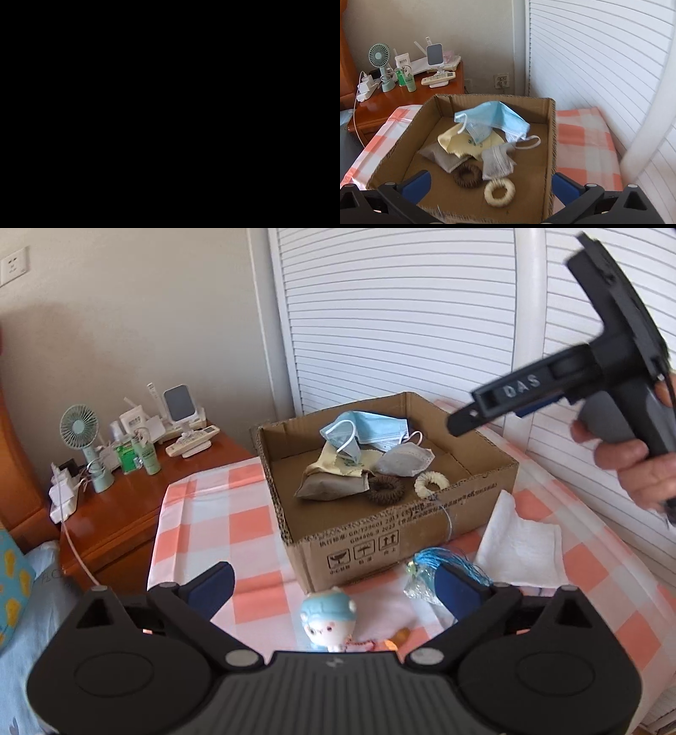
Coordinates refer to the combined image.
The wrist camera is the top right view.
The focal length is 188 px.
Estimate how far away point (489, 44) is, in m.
0.881
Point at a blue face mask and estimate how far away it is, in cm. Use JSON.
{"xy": [490, 120], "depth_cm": 35.6}
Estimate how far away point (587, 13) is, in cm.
35.3
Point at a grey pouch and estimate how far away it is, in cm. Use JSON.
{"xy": [441, 157], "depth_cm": 30.0}
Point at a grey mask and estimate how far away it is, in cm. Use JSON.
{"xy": [497, 162], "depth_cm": 27.1}
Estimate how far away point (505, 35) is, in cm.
85.5
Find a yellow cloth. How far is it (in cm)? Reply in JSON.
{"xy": [466, 144], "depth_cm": 33.0}
